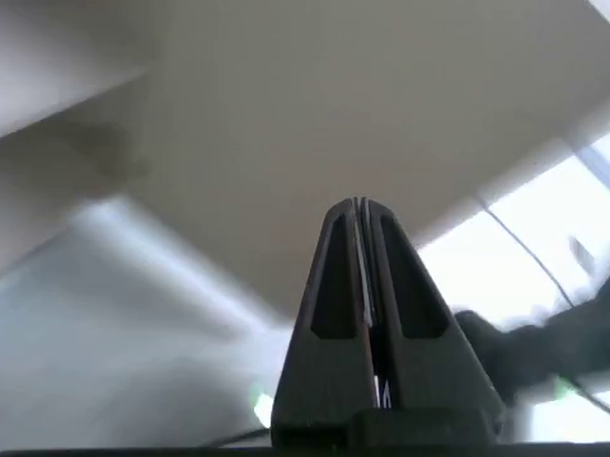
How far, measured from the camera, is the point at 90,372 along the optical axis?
2.205 feet

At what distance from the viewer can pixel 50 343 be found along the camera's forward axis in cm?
67.0

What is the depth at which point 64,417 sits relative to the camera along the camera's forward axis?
63.1 cm

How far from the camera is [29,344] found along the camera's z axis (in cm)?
65.5

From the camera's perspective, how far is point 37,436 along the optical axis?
604mm

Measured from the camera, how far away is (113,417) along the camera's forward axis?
663mm

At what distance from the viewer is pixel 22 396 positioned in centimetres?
62.4

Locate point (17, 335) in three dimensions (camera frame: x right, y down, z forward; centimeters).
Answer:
(-44.2, 16.6, 65.1)

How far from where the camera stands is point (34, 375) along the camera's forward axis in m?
0.643

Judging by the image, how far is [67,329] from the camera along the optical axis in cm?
69.1
